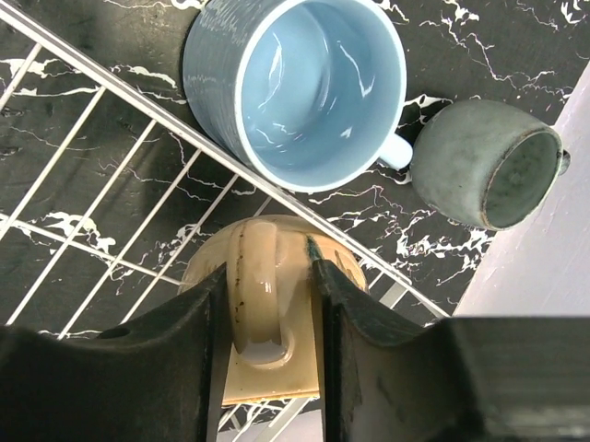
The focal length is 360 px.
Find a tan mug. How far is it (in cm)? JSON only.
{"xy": [263, 249], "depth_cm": 13.5}
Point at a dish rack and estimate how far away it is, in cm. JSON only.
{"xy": [109, 83], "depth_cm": 15.4}
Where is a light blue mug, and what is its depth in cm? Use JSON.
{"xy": [293, 82], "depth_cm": 23.6}
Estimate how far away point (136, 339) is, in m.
0.07
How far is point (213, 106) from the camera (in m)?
0.17
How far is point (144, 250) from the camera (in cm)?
25.4
